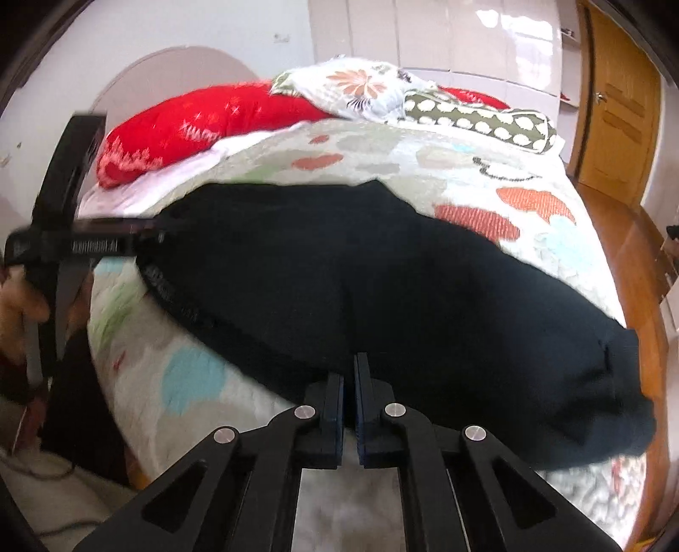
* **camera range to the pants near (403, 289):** 17cm
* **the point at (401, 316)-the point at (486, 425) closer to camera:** the point at (486, 425)
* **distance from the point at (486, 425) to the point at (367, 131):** 56cm
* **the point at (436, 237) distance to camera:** 20cm
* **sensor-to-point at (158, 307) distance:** 20cm
